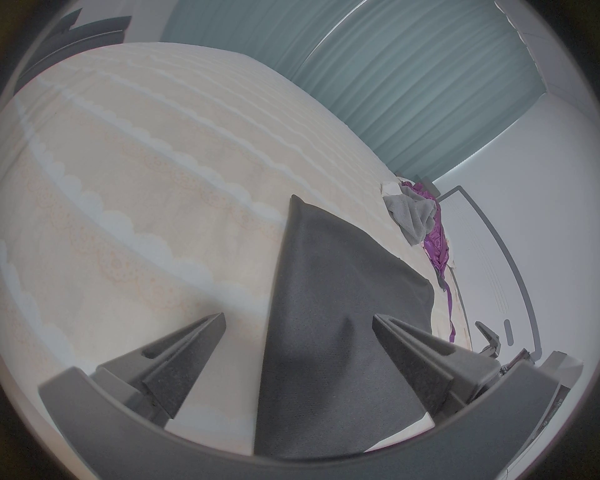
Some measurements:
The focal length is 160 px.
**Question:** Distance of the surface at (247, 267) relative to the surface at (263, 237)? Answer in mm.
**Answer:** 29 mm.

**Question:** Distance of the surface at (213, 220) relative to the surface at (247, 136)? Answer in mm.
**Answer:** 139 mm.

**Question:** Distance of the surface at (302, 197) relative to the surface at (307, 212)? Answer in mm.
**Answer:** 40 mm.

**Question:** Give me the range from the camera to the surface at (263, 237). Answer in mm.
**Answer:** 127 mm.

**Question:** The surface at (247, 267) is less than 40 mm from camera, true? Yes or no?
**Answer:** No.

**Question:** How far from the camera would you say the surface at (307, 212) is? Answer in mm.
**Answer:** 151 mm.

